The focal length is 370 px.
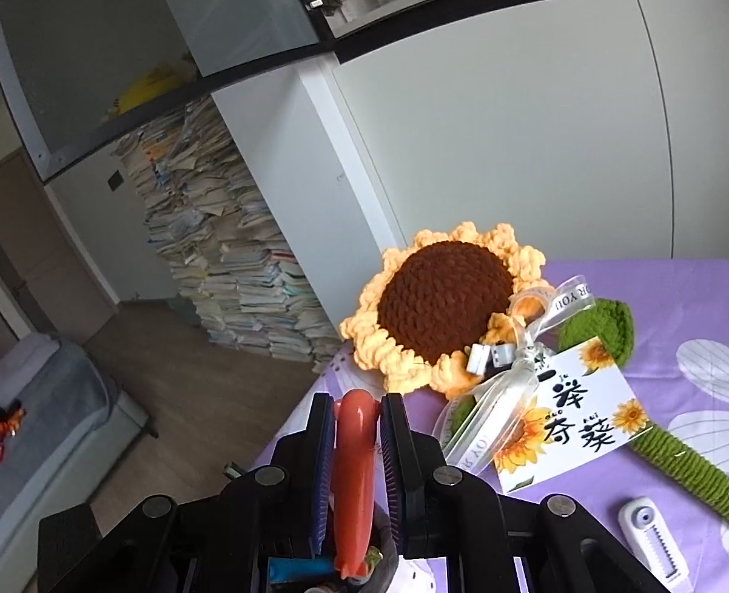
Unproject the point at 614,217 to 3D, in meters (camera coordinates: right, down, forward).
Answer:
(0.403, -0.130, 0.498)

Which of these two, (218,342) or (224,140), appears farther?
(218,342)

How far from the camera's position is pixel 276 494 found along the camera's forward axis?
0.07m

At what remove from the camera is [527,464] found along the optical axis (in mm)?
205

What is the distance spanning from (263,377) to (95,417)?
26.42 inches

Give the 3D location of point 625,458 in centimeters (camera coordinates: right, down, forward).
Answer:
(18.0, 10.9, 19.3)

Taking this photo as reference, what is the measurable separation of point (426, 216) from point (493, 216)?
0.430 ft

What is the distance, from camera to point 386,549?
0.13 m

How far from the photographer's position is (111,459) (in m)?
1.08

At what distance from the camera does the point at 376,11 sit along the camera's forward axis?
0.48 metres

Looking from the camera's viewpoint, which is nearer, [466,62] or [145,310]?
[466,62]

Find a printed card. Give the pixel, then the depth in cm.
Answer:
(567, 421), 21.2 cm

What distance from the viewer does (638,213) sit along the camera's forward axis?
47.0cm

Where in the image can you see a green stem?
[689, 470]

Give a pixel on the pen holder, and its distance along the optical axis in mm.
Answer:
[382,573], 124 mm

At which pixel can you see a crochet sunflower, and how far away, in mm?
[446,312], 304 mm

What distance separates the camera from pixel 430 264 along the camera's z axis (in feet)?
1.07

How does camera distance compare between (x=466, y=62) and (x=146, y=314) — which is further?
(x=146, y=314)

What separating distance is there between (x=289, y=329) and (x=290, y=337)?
38 mm

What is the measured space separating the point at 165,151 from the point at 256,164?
634mm

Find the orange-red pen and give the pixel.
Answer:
(355, 488)

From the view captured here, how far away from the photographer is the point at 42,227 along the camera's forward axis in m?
2.56
